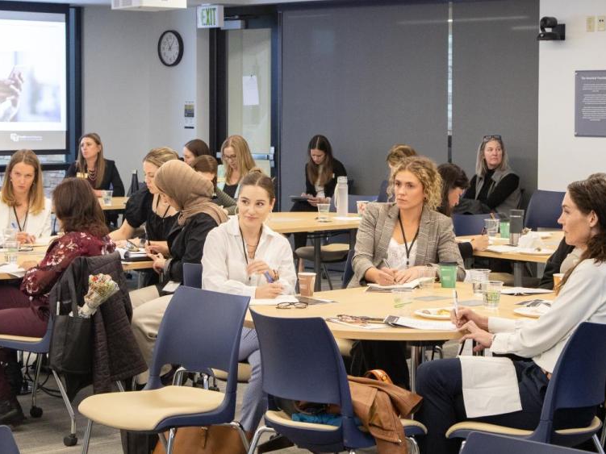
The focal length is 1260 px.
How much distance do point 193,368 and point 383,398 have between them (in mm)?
901

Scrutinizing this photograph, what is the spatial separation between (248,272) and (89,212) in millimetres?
779

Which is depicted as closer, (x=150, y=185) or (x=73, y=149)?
(x=150, y=185)

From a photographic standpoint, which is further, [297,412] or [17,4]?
[17,4]

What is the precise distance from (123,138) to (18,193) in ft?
19.9

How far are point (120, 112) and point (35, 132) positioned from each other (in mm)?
1029

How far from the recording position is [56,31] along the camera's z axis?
1264 centimetres

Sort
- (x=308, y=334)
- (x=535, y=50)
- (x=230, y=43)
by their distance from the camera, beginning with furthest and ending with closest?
(x=230, y=43)
(x=535, y=50)
(x=308, y=334)

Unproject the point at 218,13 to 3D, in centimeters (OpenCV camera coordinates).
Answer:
(-81, -205, 1203)

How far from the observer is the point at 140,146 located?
13502 millimetres

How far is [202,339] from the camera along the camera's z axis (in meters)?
4.60

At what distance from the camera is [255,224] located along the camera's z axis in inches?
224

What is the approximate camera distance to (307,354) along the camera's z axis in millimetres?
4045

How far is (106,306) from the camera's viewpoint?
533cm

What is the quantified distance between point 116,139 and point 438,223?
7.67m

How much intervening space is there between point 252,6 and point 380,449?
8905mm

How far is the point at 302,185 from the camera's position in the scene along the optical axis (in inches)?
488

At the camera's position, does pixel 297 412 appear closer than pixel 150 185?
Yes

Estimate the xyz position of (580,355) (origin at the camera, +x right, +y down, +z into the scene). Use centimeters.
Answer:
(87, 40, 399)

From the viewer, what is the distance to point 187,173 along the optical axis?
6.47 m

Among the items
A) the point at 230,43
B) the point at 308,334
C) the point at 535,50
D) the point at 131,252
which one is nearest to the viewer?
the point at 308,334

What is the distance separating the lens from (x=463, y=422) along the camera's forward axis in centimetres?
421

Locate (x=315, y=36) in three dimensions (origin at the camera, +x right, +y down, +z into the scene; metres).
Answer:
(0.12, -1.82, 12.06)
